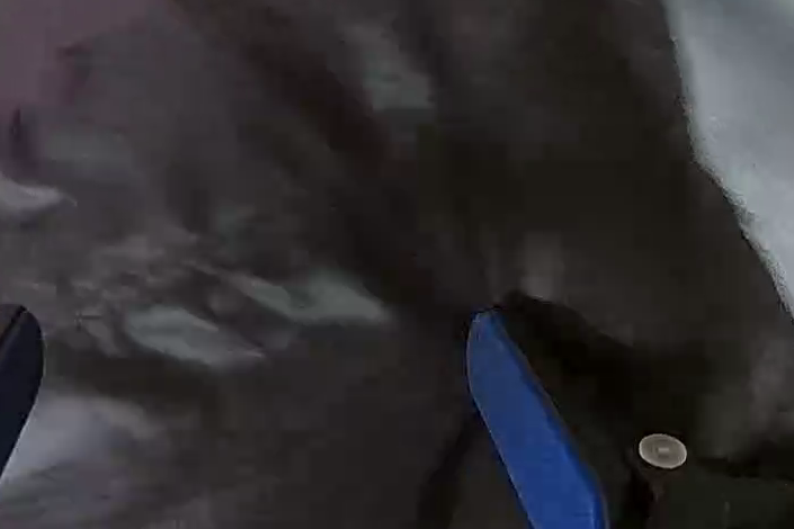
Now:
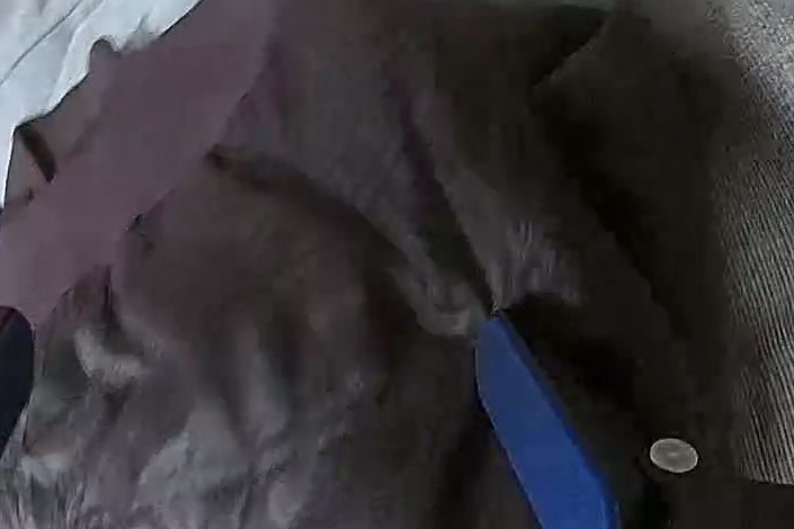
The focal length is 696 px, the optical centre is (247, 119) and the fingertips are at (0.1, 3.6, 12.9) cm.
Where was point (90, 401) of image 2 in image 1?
out of view
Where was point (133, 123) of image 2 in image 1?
out of view
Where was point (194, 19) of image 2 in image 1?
out of view
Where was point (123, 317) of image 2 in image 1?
[34, 150]
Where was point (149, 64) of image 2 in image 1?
out of view
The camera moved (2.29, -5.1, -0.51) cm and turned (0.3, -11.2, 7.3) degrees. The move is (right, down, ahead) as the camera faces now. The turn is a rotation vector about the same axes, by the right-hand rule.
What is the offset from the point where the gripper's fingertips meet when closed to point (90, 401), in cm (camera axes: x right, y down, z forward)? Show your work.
In image 1: out of view, so can't triangulate
Depth ≈ 21.2 cm
Right of the camera ≈ -5.2 cm
Down from the camera ≈ 9.3 cm
From the fingertips = (right, down, depth) − fingertips = (-5.2, 9.3, 21.2) − (0.1, 3.6, 12.9) = (-5.3, 5.7, 8.3) cm
Between the fingers? no
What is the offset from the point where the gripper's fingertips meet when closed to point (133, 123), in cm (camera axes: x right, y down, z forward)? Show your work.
In image 1: out of view, so can't triangulate
Depth ≈ 29.1 cm
Right of the camera = (x − centre x) × depth / focal length = (133 − 247) × 29.1 / 696 = -4.8 cm
Down from the camera = (y − centre y) × depth / focal length = (123 − 119) × 29.1 / 696 = 0.2 cm
From the fingertips = (right, down, depth) − fingertips = (-4.8, 0.2, 29.1) − (0.1, 3.6, 12.9) = (-4.9, -3.4, 16.2) cm
Between the fingers? no
